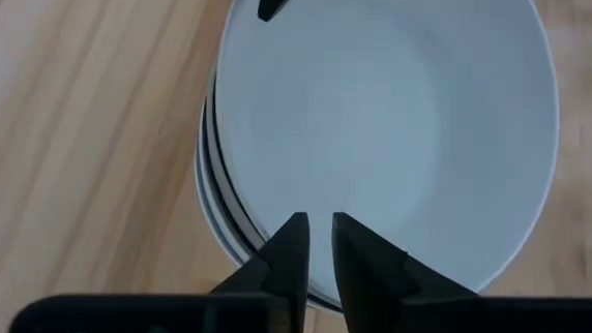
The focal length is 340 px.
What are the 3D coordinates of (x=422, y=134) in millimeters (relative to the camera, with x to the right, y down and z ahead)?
(64, -16, 170)

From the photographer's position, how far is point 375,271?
0.216 feet

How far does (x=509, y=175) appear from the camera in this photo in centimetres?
15.9

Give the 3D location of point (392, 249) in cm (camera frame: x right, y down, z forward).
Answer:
(2.2, 1.9, 7.5)

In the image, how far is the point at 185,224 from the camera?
22.0cm

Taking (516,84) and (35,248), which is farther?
(35,248)

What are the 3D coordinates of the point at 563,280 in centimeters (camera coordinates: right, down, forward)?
(26.1, 11.2, 32.5)

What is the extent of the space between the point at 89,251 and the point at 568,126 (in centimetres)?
47.6

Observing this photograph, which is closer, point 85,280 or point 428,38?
point 428,38

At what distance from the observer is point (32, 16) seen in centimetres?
21.6

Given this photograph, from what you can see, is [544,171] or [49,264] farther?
[49,264]

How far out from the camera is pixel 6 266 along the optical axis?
0.18 metres

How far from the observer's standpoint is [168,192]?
220mm

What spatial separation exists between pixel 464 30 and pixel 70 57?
237 millimetres

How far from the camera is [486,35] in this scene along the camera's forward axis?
6.30 inches

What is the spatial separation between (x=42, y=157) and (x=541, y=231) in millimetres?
423

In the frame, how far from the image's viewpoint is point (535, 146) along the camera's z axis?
160mm

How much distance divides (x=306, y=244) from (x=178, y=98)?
19.0cm

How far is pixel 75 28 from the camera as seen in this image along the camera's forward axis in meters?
0.22

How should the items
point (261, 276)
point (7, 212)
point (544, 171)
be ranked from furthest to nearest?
1. point (7, 212)
2. point (544, 171)
3. point (261, 276)

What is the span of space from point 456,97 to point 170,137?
178 mm

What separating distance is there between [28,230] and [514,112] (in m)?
0.27

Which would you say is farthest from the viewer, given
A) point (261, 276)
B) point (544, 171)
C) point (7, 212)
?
point (7, 212)
